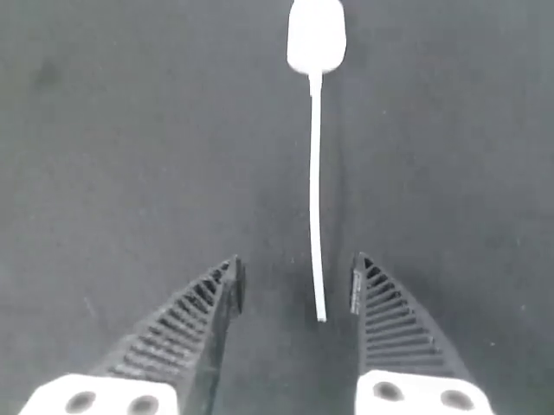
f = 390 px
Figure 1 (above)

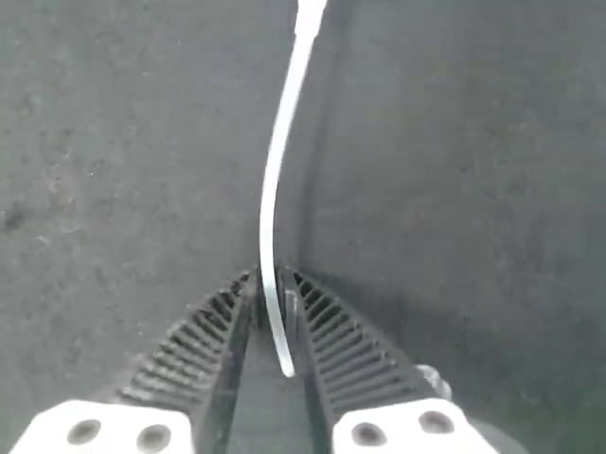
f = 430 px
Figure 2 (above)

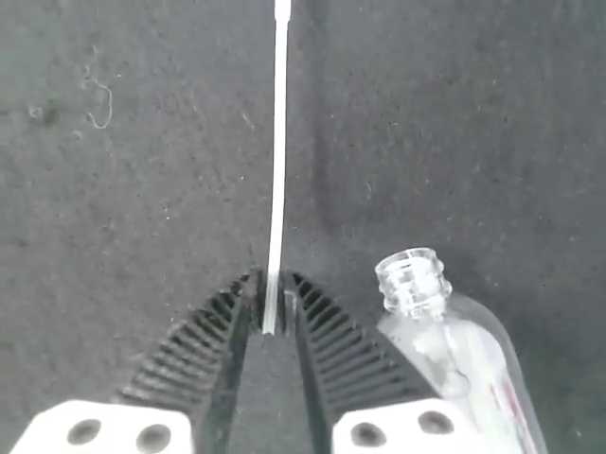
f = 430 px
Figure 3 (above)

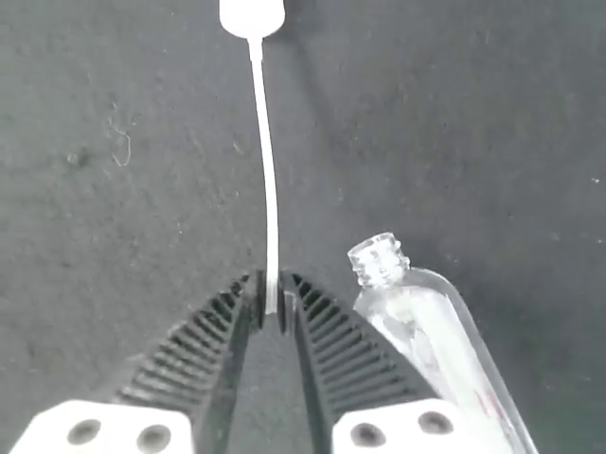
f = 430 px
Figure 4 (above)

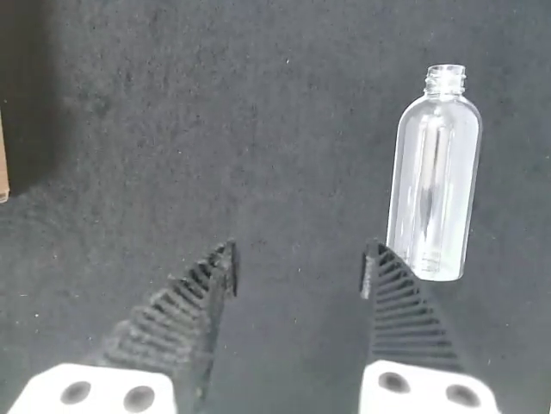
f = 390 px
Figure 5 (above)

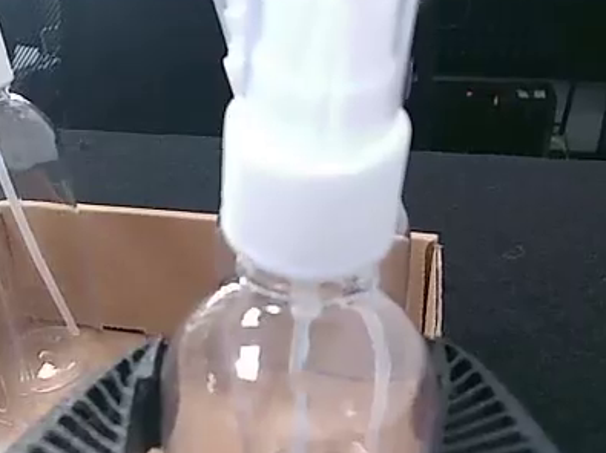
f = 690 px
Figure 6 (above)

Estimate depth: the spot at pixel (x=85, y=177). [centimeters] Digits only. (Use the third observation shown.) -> 14.5
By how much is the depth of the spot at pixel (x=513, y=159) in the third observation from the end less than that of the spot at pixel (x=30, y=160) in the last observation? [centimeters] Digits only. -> 3.3
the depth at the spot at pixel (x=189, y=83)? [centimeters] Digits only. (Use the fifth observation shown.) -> 21.6
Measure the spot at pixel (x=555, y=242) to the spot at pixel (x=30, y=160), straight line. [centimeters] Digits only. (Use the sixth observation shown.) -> 20.6
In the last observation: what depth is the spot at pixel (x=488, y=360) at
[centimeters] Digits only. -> 23.3
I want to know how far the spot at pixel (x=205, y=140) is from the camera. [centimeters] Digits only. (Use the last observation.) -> 39.6
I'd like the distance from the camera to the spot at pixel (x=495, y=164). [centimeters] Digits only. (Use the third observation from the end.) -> 16.6
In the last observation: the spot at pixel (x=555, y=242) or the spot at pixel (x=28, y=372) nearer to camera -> spot at pixel (x=28, y=372)
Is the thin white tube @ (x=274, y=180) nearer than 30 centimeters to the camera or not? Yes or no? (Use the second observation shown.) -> yes
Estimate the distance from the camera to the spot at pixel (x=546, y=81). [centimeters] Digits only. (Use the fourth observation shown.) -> 16.2
